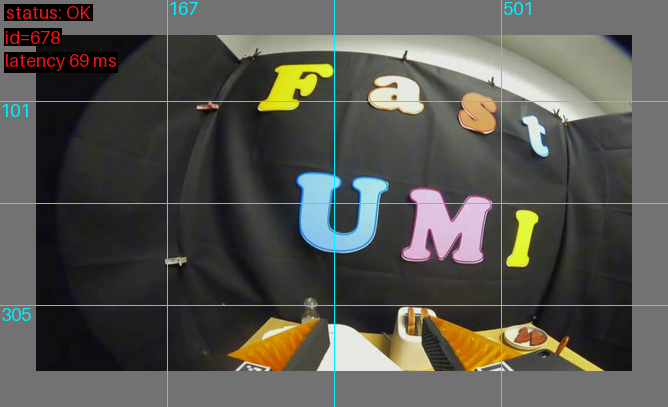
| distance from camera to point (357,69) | 799 millimeters |
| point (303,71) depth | 819 millimeters |
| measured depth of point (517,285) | 632 millimeters |
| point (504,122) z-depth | 701 millimeters |
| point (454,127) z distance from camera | 731 millimeters |
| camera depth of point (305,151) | 793 millimeters |
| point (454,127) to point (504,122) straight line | 287 millimeters |
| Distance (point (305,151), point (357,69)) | 502 millimeters |
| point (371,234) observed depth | 742 millimeters |
